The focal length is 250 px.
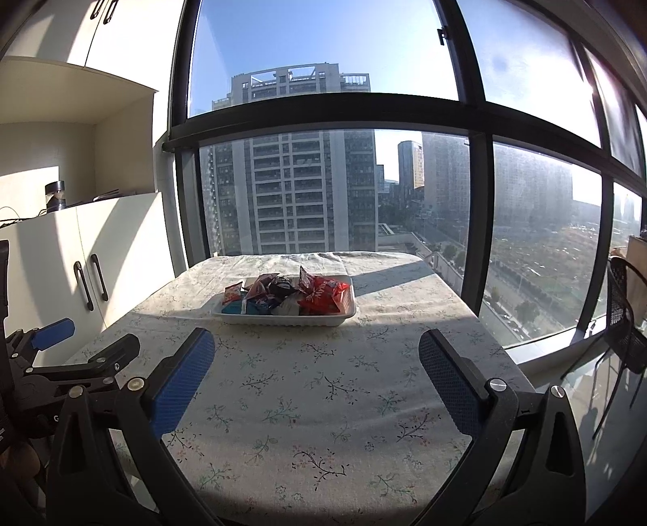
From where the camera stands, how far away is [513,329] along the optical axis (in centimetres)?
94.2

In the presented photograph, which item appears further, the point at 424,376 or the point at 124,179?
the point at 124,179

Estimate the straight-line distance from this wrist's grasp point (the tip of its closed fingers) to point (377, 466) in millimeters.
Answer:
179

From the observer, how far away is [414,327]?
16.24 inches

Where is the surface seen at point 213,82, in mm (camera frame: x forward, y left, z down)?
(784, 423, -735)

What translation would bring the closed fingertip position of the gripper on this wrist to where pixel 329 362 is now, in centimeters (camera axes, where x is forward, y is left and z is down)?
(21.5, -1.9, 11.4)

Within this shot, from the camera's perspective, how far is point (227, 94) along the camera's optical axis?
0.80m

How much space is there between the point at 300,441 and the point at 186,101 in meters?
1.13

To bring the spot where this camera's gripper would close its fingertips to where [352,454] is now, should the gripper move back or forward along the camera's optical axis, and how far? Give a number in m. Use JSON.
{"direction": "forward", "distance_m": 0.064}

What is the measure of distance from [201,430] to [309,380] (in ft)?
0.52

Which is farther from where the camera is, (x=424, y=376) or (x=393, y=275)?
(x=393, y=275)

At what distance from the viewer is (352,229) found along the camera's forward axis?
3.000ft

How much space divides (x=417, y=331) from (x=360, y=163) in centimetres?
64.5

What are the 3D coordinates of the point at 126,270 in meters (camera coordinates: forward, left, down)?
(0.597, 0.567, 0.030)

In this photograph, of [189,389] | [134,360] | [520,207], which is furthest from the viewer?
[520,207]

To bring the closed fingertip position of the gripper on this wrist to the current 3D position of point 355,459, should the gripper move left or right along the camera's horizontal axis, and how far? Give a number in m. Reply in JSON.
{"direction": "right", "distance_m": 0.039}

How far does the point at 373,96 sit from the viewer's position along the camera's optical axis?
68.5 cm

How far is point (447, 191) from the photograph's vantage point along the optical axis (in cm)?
82.9

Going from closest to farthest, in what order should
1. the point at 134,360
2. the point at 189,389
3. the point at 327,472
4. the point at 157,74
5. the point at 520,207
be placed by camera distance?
the point at 189,389, the point at 327,472, the point at 134,360, the point at 157,74, the point at 520,207

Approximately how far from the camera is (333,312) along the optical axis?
17.27 inches

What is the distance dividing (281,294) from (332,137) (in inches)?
24.72

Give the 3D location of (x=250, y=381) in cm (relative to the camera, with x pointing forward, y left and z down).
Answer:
(30.9, 8.9, 16.7)

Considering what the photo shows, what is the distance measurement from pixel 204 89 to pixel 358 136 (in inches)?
26.77

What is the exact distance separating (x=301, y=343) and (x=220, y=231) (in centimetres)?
72.5

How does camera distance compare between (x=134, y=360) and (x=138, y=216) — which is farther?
(x=138, y=216)

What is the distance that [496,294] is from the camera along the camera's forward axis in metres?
0.89

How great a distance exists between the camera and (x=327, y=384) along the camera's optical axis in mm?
300
